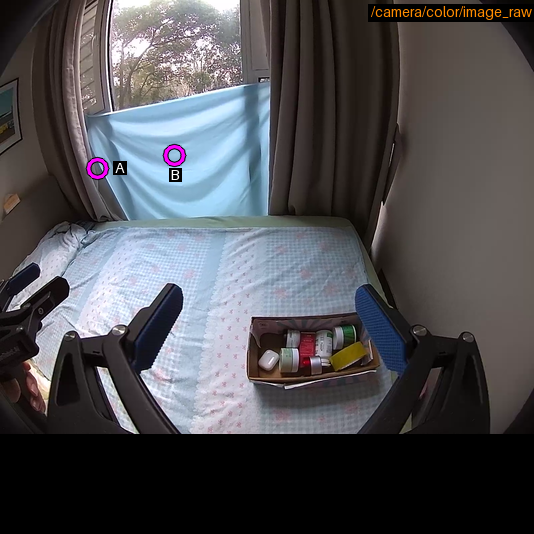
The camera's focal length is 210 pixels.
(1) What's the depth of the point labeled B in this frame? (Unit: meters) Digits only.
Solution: 1.001
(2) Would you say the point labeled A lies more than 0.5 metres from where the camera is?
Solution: Yes
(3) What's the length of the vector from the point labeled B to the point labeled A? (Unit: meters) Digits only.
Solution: 0.560
